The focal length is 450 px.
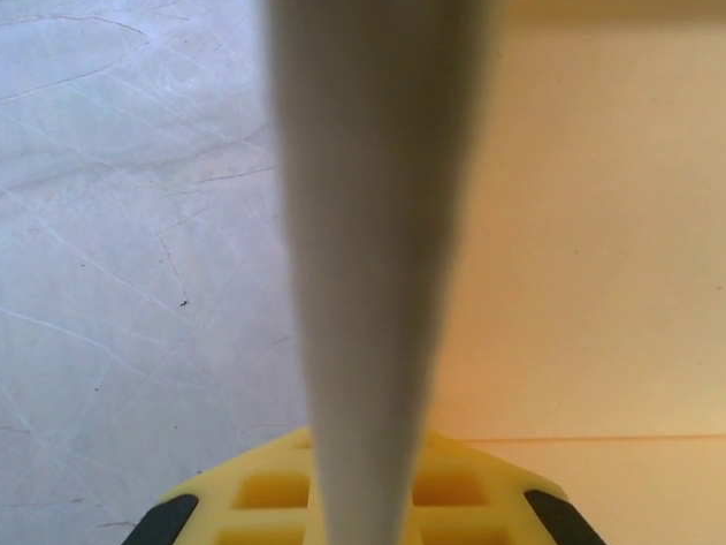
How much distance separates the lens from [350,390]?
117 millimetres

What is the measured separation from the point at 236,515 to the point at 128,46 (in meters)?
0.183

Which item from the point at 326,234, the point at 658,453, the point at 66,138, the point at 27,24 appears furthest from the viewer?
the point at 27,24

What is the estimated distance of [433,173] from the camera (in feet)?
0.422

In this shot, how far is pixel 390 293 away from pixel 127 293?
0.076 m

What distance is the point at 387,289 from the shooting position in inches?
4.99

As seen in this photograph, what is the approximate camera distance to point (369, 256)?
130 millimetres

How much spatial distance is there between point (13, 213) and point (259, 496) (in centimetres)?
13.2

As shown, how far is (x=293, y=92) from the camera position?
0.151m

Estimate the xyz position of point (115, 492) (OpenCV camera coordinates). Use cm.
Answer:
(-6.0, 5.3, 10.7)

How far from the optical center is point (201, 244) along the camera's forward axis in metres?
0.135

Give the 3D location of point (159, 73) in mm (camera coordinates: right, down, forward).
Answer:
(-76, -74, 166)

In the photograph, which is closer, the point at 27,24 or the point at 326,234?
the point at 326,234

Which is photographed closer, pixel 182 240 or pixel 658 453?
pixel 658 453

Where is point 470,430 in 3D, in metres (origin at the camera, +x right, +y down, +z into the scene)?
(0.026, 0.039, 0.111)

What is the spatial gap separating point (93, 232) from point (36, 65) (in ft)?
0.283

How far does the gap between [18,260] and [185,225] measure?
0.052m

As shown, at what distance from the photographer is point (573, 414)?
0.352 feet

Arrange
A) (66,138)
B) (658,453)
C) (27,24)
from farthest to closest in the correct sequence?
1. (27,24)
2. (66,138)
3. (658,453)

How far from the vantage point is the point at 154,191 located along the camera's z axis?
0.144 m

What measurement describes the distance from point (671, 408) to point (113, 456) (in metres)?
0.135

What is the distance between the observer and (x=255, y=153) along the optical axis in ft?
0.486

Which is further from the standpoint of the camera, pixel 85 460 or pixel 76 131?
pixel 76 131
